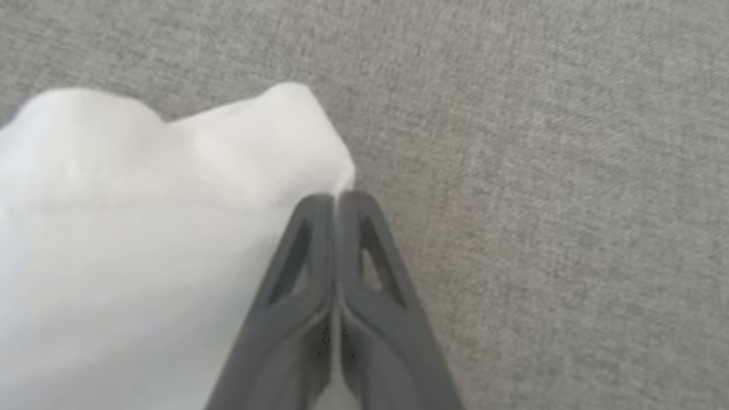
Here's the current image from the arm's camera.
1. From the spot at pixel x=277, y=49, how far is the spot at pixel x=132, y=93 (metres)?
0.028 m
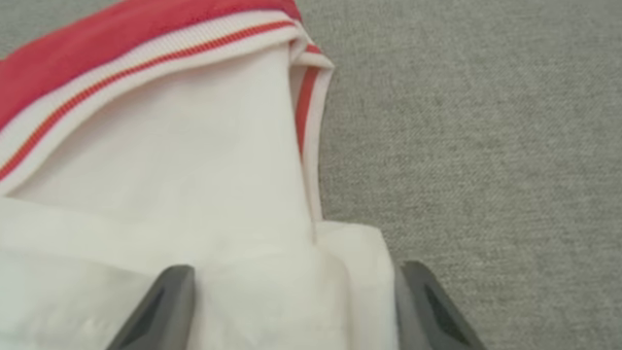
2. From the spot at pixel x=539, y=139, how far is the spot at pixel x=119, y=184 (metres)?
0.113 m
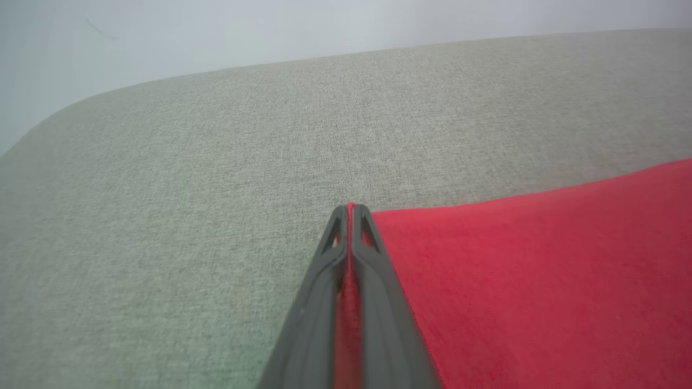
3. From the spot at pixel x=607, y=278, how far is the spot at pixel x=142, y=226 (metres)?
0.217 m
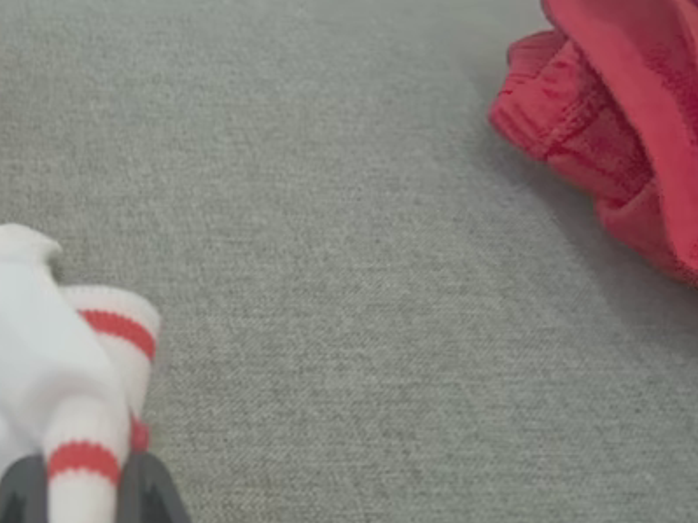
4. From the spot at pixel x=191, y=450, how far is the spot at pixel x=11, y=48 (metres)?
0.173 m
